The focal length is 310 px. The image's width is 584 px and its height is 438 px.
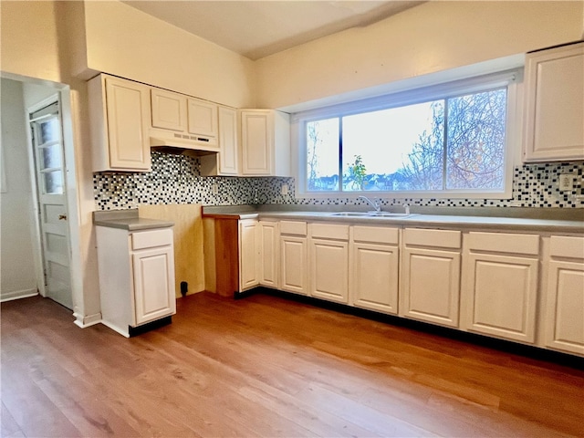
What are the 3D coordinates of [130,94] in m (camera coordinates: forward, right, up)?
(2.63, -1.37, 1.05)

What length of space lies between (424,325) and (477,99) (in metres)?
2.01

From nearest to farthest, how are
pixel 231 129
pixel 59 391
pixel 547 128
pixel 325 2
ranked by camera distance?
pixel 59 391 < pixel 547 128 < pixel 325 2 < pixel 231 129

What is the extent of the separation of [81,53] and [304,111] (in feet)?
7.40

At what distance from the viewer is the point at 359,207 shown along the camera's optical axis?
11.2 ft

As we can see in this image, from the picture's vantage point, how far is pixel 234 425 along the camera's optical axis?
1495 millimetres

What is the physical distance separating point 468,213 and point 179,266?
2936 millimetres

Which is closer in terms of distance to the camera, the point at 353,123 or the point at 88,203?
the point at 88,203

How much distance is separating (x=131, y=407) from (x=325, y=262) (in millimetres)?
1874

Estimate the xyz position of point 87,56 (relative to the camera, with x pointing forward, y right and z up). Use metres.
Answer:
(2.36, -1.55, 1.24)

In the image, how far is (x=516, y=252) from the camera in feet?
6.78

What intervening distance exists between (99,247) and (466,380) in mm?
2935

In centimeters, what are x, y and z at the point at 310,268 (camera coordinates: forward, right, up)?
(310, 19, -50)

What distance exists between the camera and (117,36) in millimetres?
2531

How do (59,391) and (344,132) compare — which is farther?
(344,132)

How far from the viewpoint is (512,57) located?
2.26 m

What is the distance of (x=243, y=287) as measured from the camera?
3.35 meters

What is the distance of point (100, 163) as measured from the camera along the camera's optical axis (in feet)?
8.47

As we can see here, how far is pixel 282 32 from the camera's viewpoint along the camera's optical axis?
121 inches

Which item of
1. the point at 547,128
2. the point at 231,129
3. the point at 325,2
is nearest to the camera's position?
the point at 547,128

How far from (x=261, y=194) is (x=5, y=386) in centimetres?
305

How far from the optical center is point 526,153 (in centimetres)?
223

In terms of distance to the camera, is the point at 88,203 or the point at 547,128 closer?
the point at 547,128
